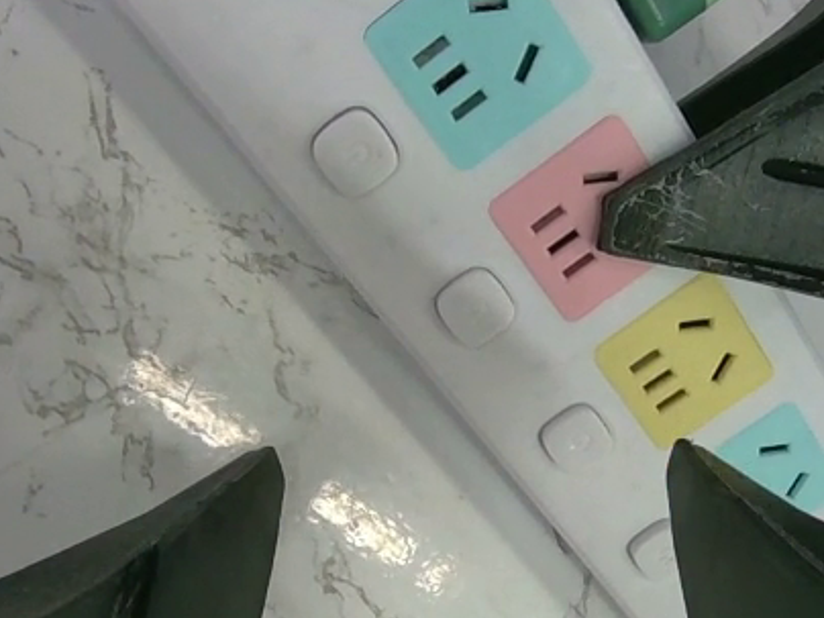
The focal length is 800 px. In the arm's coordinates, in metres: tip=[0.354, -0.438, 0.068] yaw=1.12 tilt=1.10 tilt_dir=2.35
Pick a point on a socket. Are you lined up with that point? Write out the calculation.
Socket: pixel (476, 47)
Where the gripper would land if it went straight down: (351, 467)
Offset right in the image ~ -0.001 m
Offset up in the image ~ 0.082 m
Image right, in the arm's axes = (cos(yaw), sin(yaw)) = (cos(1.12), sin(1.12)) = (0.436, 0.900)
Image up, in the arm's axes = (-sin(yaw), cos(yaw)) = (-0.900, 0.436)
Move = offset right * image right + offset up * image up = -0.001 * (0.436, 0.900) + 0.082 * (-0.900, 0.436) = (-0.074, 0.035) m
New position = tip + move = (0.354, -0.438) + (-0.074, 0.035) = (0.280, -0.403) m
Distance to move = sqrt((-0.074)**2 + 0.035**2) = 0.082 m
Lined up (within 0.02 m)? 0.082 >= 0.02, so no
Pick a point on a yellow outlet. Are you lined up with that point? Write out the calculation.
Yellow outlet: pixel (688, 359)
Where the gripper would land if it went straight down: (351, 467)
Offset right in the image ~ 0.062 m
Offset up in the image ~ 0.024 m
Image right, in the arm's axes = (cos(yaw), sin(yaw)) = (cos(1.12), sin(1.12)) = (0.436, 0.900)
Image up, in the arm's axes = (-sin(yaw), cos(yaw)) = (-0.900, 0.436)
Move = offset right * image right + offset up * image up = 0.062 * (0.436, 0.900) + 0.024 * (-0.900, 0.436) = (0.005, 0.066) m
New position = tip + move = (0.354, -0.438) + (0.005, 0.066) = (0.359, -0.372) m
Distance to move = sqrt(0.005**2 + 0.066**2) = 0.066 m
Lined up (within 0.02 m)? 0.066 >= 0.02, so no
